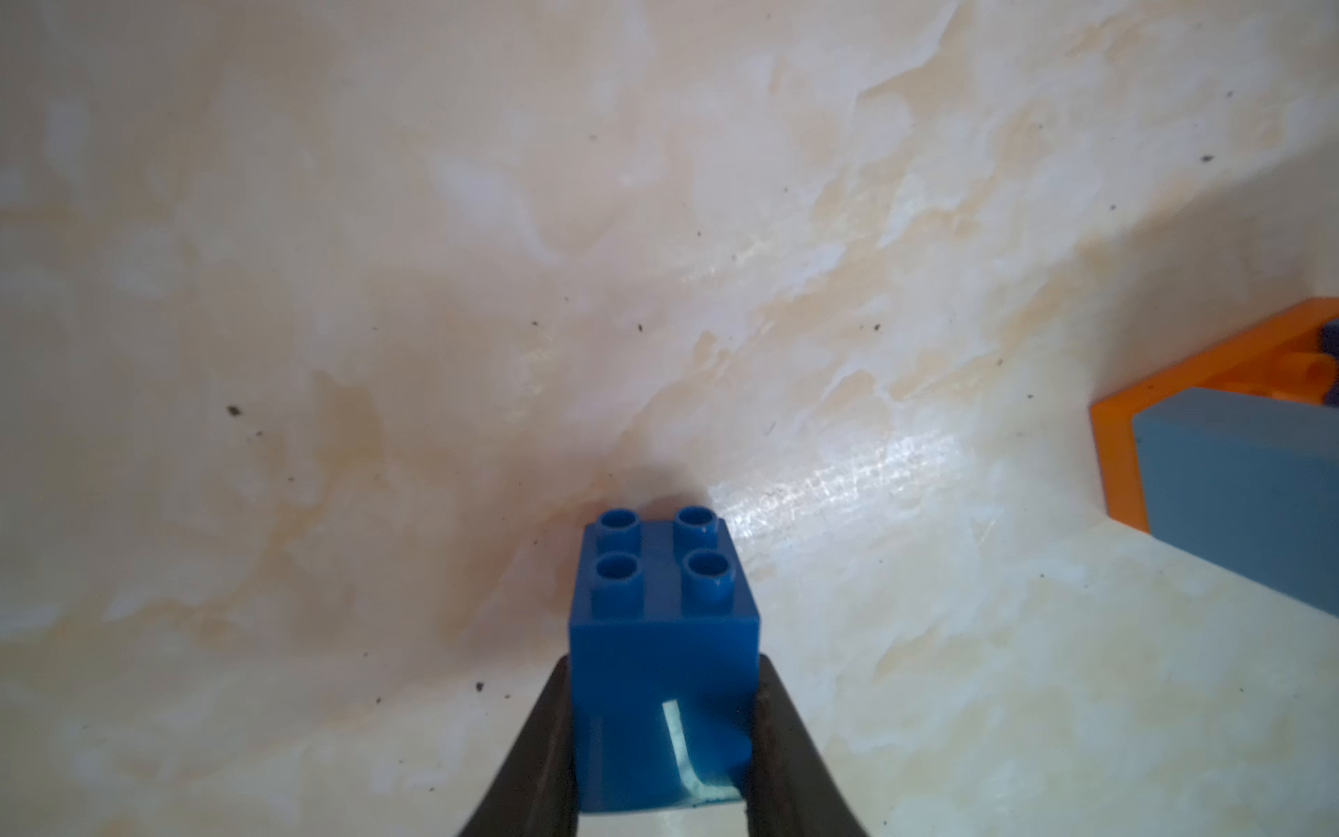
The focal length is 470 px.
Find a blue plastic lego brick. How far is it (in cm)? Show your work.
Location: (662, 629)
Edges: (570, 662), (758, 655)
Span in the image = sqrt((758 - 570)^2 + (662 - 655)^2) = 188 px
Actual span ≈ 3.1 cm
Distance from the camera = focal length * actual span / span in the image = 470 * 3.1 / 188 = 7.8 cm
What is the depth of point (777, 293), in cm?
10.3
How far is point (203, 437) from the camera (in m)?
0.096
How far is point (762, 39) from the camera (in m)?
0.092
